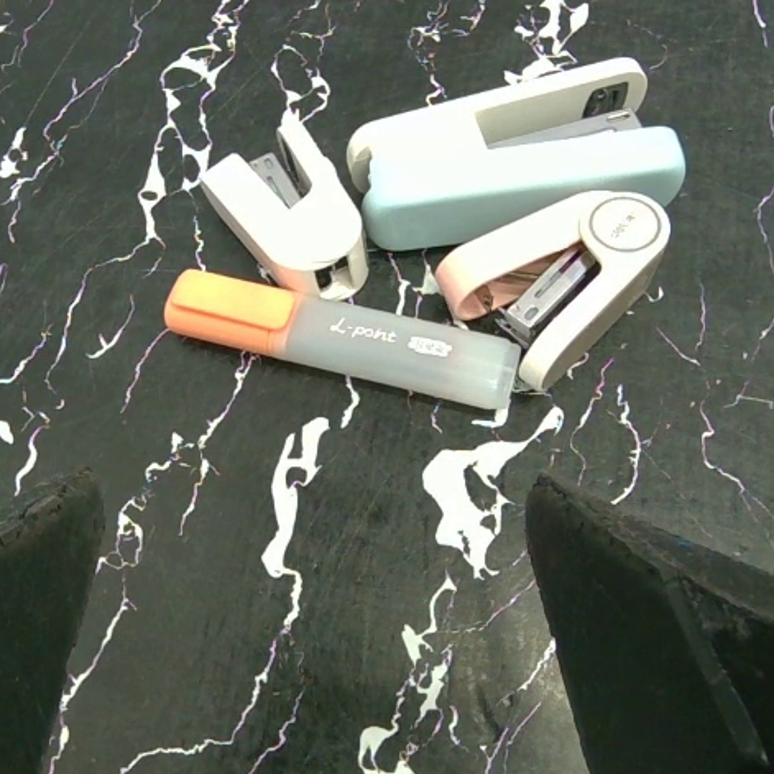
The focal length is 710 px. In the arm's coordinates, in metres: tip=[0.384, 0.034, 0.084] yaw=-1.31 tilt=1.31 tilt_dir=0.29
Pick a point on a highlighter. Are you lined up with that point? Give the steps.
Highlighter: at (436, 360)
Spot straight below the gripper: (343, 557)
Gap right in the image: about 0.031 m
Gap up in the image: about 0.057 m
Image right, in the arm's axes = (cos(yaw), sin(yaw)) = (cos(-1.31), sin(-1.31)) = (0.258, -0.966)
Image up, in the arm's axes = (-sin(yaw), cos(yaw)) = (0.966, 0.258)
Move = gap right * image right + gap up * image up = 0.031 * (0.258, -0.966) + 0.057 * (0.966, 0.258) = (0.063, -0.015) m
New position = tip + move = (0.384, 0.034) + (0.063, -0.015) = (0.447, 0.019) m
Length of the move = sqrt(0.063^2 + (-0.015)^2) = 0.065 m
Lined up (within 0.02 m)? 0.065 >= 0.02, so no
